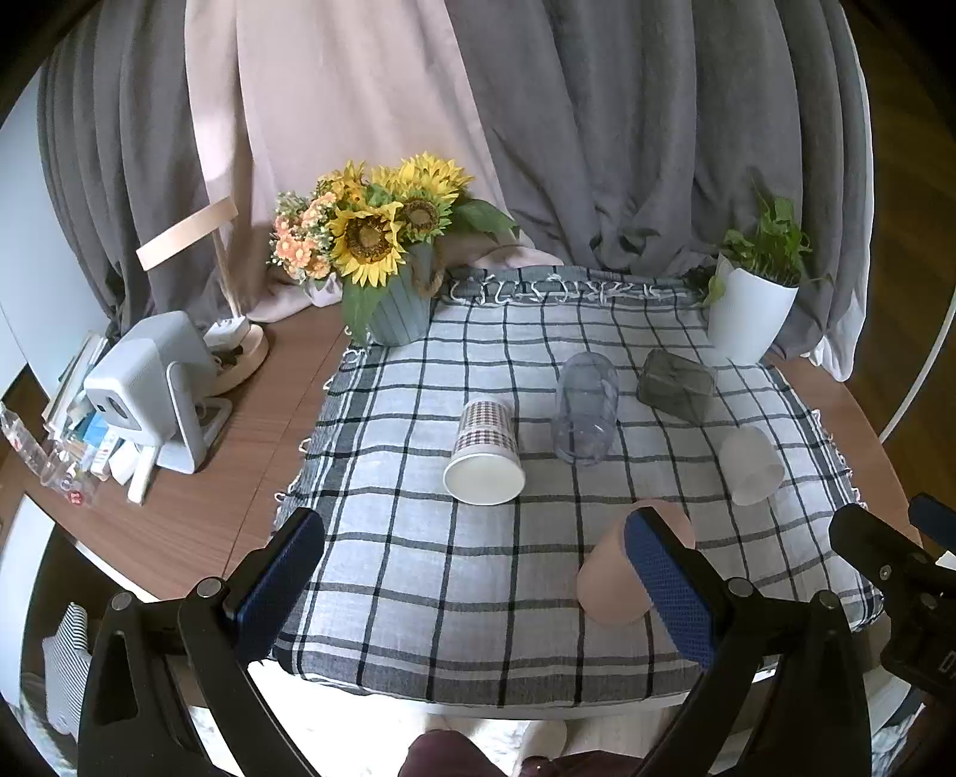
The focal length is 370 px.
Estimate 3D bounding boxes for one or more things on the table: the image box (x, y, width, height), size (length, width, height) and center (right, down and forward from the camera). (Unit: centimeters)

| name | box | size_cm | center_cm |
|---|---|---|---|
| white cup | [718, 426, 67, 80] | [6.8, 6.6, 6.3] | [28.9, 7.8, 30.8] |
| checkered paper cup | [443, 396, 82, 110] | [8.9, 7.1, 6.8] | [0.8, 6.0, 35.2] |
| clear plastic cup | [551, 352, 68, 114] | [10.7, 6.3, 6.7] | [11.3, 2.6, 38.0] |

